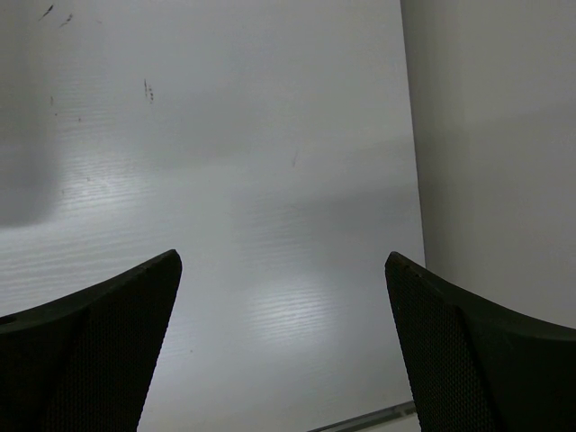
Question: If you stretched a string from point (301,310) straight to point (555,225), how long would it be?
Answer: approx 232 mm

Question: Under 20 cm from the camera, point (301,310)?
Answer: No

